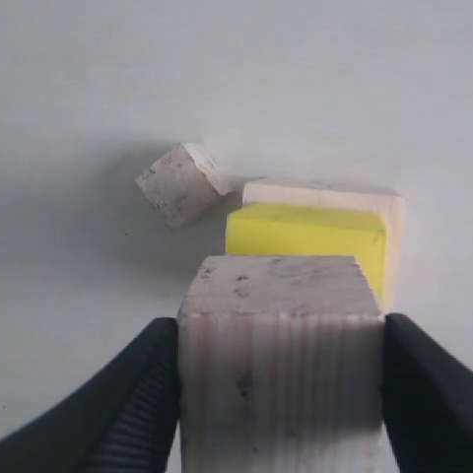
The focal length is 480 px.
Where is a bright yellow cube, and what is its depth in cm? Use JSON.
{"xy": [260, 229], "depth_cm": 18.3}
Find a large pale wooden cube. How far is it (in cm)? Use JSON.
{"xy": [280, 332], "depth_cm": 10.3}
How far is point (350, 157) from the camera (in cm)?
31.1
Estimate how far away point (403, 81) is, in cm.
29.8
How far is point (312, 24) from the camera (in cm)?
30.5
